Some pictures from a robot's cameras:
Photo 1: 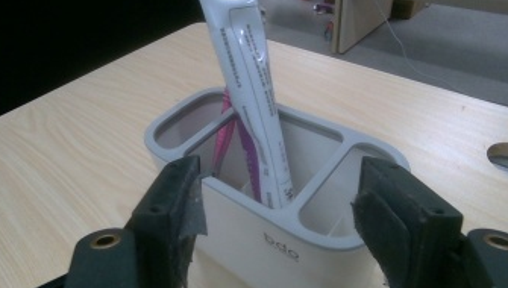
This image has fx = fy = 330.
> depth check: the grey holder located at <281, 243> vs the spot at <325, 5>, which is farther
The spot at <325, 5>.
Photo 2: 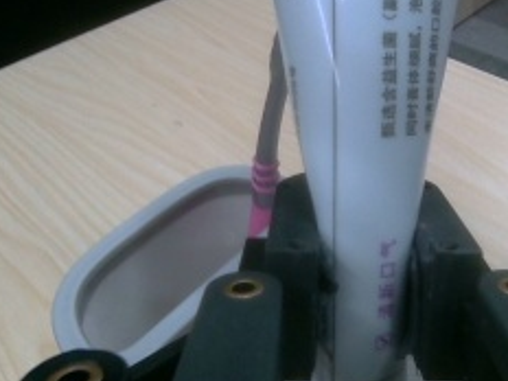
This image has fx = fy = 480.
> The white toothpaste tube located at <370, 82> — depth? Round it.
3 inches.
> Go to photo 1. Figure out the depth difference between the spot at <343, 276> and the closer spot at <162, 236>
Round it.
3 inches.
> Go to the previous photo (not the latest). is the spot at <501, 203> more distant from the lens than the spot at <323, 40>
No.
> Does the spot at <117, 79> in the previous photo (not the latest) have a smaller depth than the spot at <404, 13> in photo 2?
No.
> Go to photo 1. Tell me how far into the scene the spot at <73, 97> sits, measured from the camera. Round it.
18 inches.
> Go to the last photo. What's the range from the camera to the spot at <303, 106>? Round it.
3 inches.
